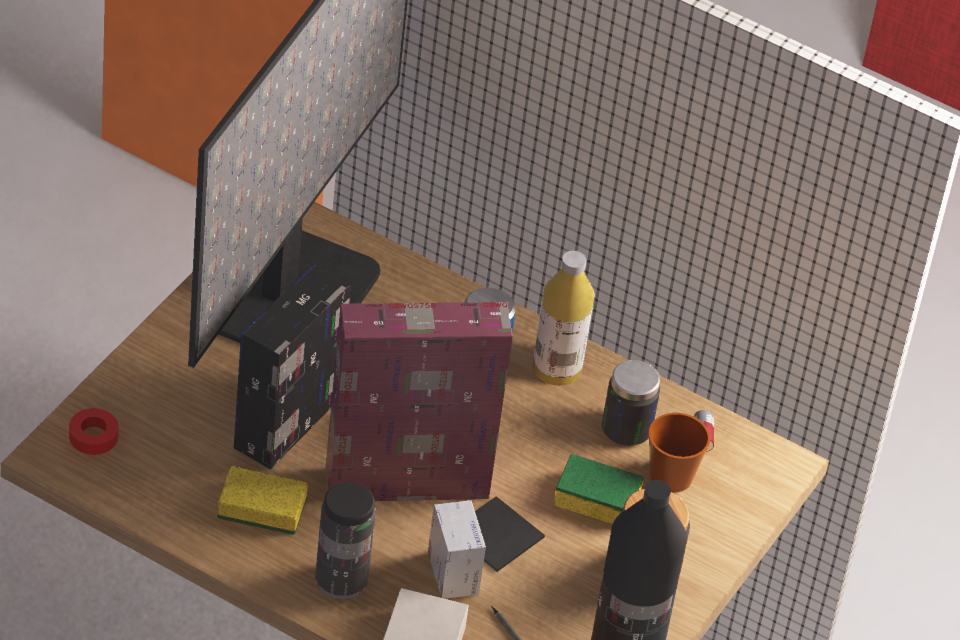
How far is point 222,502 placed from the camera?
4272 millimetres

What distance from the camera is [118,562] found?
5170mm

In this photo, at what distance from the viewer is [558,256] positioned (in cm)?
475.8

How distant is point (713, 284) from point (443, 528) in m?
0.630

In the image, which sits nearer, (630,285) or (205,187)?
(205,187)

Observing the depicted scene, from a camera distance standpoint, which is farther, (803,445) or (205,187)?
(803,445)

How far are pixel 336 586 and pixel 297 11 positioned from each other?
1397 mm

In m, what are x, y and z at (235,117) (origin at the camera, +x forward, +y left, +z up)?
(4.068, 0.285, 0.236)

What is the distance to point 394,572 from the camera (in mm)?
4260

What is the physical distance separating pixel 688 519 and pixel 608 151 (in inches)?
23.38

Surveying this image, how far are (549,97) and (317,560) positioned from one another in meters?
0.751

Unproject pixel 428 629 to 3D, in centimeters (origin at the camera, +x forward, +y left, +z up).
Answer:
(414.5, 6.1, -36.7)

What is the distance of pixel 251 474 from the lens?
4308 millimetres

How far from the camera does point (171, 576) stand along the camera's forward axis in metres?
5.161

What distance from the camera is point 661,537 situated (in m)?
3.994

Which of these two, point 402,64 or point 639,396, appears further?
point 402,64

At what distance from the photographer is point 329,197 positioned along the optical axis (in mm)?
5751

